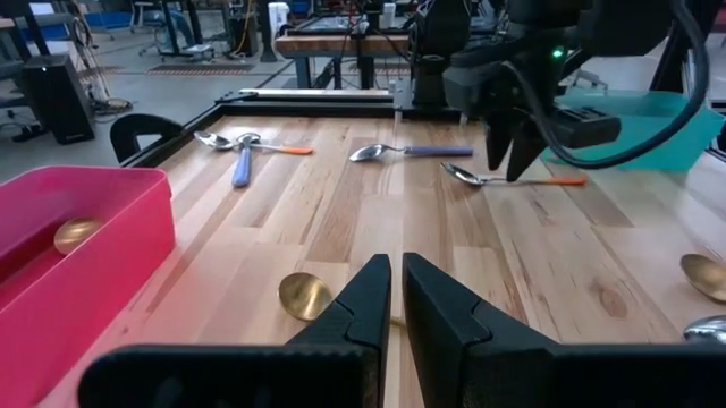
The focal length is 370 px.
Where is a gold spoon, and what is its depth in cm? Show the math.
Location: (303, 290)
Endpoints: (287, 312), (318, 278)
Apparent size = √((318 - 287)² + (312 - 278)²) = 46 px
Actual size ≈ 3.2 cm
Depth = focal length × actual size / apparent size = 370 × 3.2 / 46 = 25.7 cm
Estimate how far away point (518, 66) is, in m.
0.305
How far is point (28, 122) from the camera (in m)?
3.086
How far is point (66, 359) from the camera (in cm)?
21.6
